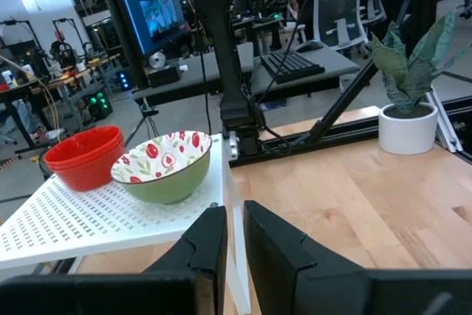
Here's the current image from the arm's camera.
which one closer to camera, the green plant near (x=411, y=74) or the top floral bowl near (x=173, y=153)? top floral bowl
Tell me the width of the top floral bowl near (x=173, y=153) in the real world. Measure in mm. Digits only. 98
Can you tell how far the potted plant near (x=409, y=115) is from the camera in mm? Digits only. 556
